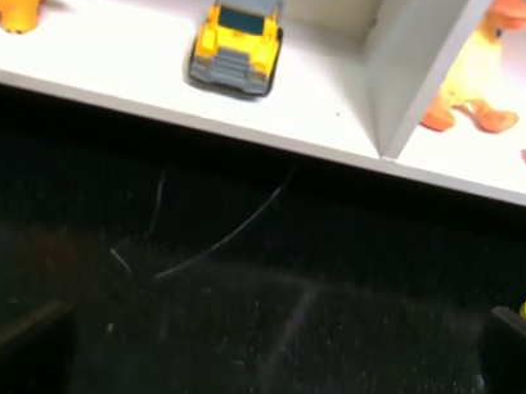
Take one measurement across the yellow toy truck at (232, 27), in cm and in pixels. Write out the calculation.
Actual size: about 5.3 cm
Endpoints: (206, 21), (280, 38)
Size in pixels = sqrt((280 - 206)^2 + (38 - 21)^2) = 76 px
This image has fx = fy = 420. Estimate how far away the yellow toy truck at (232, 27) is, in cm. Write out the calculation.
Distance = focal length * actual size / size in pixels = 420 * 5.3 / 76 = 29.3 cm
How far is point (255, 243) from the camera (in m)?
0.345
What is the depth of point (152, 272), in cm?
30.5
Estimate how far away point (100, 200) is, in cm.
34.0
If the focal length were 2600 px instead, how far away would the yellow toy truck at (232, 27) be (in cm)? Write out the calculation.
Distance = focal length * actual size / size in pixels = 2600 * 5.3 / 76 = 181.3 cm
